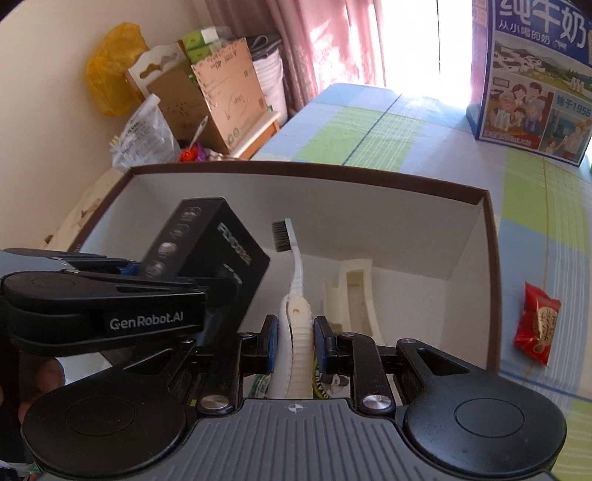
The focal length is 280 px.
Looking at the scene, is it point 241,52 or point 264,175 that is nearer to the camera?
point 264,175

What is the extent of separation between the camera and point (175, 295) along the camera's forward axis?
11.6cm

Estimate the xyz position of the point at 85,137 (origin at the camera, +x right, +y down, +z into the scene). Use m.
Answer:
(-1.097, -0.617, 1.029)

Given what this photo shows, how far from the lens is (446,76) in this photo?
1072 millimetres

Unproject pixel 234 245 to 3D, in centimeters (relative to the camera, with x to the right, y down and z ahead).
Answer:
(-4.3, -0.7, 19.0)

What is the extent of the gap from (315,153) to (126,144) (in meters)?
0.787

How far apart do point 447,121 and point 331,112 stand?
20.4cm

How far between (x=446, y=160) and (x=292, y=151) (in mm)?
225

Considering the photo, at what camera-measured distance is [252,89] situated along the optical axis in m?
1.080

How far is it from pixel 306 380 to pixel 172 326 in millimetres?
64

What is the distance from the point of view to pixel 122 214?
262mm

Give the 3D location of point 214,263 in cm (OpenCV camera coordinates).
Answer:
(-5.3, 0.5, 17.3)

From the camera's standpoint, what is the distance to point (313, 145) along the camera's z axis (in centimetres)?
39.4

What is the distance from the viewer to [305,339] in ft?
0.408

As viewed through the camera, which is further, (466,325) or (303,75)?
(303,75)

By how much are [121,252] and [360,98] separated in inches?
18.60

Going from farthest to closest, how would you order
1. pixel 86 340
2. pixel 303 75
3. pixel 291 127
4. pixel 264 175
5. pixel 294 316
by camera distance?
pixel 303 75
pixel 291 127
pixel 264 175
pixel 294 316
pixel 86 340

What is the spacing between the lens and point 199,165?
0.226 meters

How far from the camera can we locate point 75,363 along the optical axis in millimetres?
213

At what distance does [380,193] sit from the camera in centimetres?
18.1

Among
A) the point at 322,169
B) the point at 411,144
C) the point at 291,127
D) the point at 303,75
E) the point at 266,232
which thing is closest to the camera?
the point at 322,169

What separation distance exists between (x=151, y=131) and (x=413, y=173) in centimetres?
90.5
